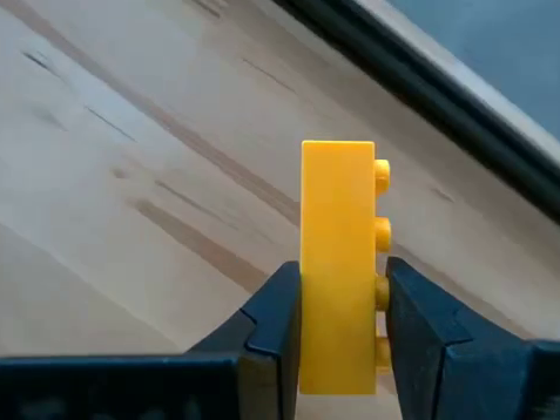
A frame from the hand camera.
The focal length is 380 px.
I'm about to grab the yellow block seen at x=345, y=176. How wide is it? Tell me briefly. The estimated width of the yellow block seen at x=345, y=176 is 19 mm.
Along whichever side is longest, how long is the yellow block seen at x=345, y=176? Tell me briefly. In real life, the yellow block seen at x=345, y=176 is about 63 mm long.
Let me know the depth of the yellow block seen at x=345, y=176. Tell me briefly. The yellow block seen at x=345, y=176 has a depth from the camera of 98 mm.
